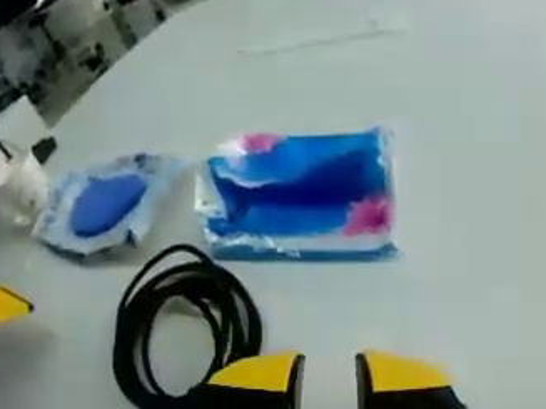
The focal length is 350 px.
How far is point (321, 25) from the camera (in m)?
0.481
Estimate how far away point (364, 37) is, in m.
0.410
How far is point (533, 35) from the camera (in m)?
0.317
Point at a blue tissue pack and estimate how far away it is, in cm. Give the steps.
Location: (283, 197)
Edges: (195, 201), (391, 193)
Apparent span = √((391 − 195)² + (201 − 193)²) = 196 px
True span ≈ 13.2 cm
Depth = focal length × true span / apparent span = 350 × 13.2 / 196 = 23.6 cm
